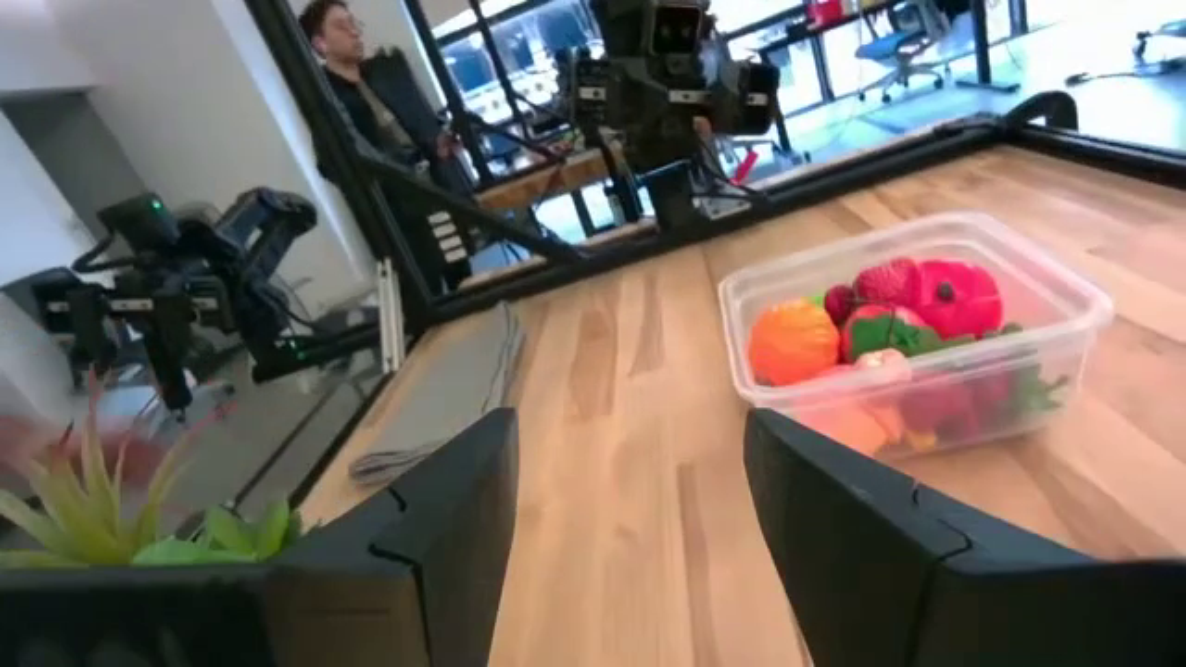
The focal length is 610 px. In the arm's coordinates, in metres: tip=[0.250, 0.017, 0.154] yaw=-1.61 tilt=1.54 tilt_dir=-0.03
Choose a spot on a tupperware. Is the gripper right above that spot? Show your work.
Tupperware: at (1057, 304)
Spot straight below the gripper: below the picture
Offset right in the picture: about 0.194 m
Offset up in the picture: about 0.189 m
Picture right, in the arm's axes = (cos(yaw), sin(yaw)) = (cos(-1.61), sin(-1.61)) = (-0.039, -0.999)
Picture up, in the arm's axes = (-sin(yaw), cos(yaw)) = (0.999, -0.039)
Move = offset right * picture right + offset up * picture up = 0.194 * (-0.039, -0.999) + 0.189 * (0.999, -0.039) = (0.181, -0.201) m
Goal = tip + move = (0.250, 0.017) + (0.181, -0.201) = (0.431, -0.184) m
Length of the move = sqrt(0.181^2 + (-0.201)^2) = 0.270 m
Lined up (within 0.02 m)? 0.270 >= 0.02, so no
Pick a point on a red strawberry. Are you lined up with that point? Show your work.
Red strawberry: at (886, 284)
Spot straight below the gripper: below the picture
Offset right in the picture: about 0.136 m
Offset up in the picture: about 0.249 m
Picture right, in the arm's axes = (cos(yaw), sin(yaw)) = (cos(-1.61), sin(-1.61)) = (-0.039, -0.999)
Picture up, in the arm's axes = (-sin(yaw), cos(yaw)) = (0.999, -0.039)
Move = offset right * picture right + offset up * picture up = 0.136 * (-0.039, -0.999) + 0.249 * (0.999, -0.039) = (0.243, -0.146) m
Goal = tip + move = (0.250, 0.017) + (0.243, -0.146) = (0.493, -0.129) m
Length of the move = sqrt(0.243^2 + (-0.146)^2) = 0.283 m
Lined up (within 0.02 m)? 0.283 >= 0.02, so no
